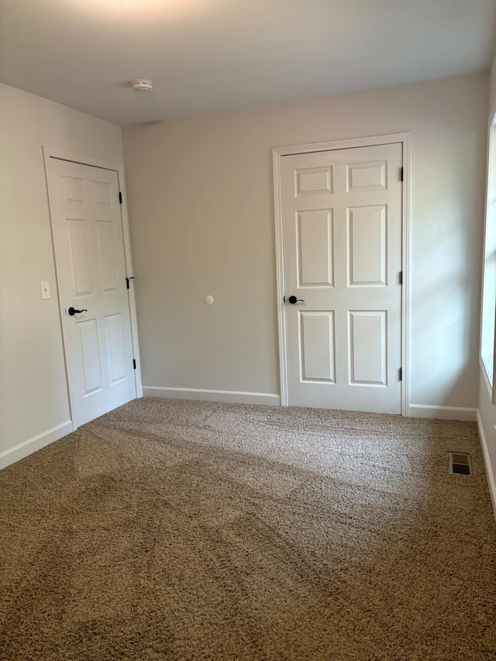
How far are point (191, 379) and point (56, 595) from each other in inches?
103

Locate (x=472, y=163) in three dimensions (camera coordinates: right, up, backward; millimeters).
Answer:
(1558, 1157, -3439)

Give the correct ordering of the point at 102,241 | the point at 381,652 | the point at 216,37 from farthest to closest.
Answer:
the point at 102,241
the point at 216,37
the point at 381,652

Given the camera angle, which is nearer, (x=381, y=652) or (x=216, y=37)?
(x=381, y=652)

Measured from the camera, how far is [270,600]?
1.94 meters

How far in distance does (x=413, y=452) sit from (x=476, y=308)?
3.81 ft

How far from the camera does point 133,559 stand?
7.34ft

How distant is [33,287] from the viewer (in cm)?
346

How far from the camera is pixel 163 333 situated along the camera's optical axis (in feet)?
15.0

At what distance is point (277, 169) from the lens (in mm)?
3943

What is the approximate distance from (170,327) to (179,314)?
0.53 feet

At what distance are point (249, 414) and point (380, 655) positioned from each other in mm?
2490

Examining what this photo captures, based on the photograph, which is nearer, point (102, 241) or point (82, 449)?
point (82, 449)

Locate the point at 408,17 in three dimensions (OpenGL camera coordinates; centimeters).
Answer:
(81, 158, -249)

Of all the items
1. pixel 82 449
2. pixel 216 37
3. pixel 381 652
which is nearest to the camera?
pixel 381 652

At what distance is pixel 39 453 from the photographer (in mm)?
3445

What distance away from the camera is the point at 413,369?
12.5ft

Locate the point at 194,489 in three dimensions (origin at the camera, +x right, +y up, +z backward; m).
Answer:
(-0.31, -0.91, -2.85)

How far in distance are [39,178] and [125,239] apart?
3.47 feet

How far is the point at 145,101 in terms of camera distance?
144 inches

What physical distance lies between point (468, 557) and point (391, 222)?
2377 millimetres

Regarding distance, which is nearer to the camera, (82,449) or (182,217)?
(82,449)

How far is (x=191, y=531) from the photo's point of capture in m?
2.43
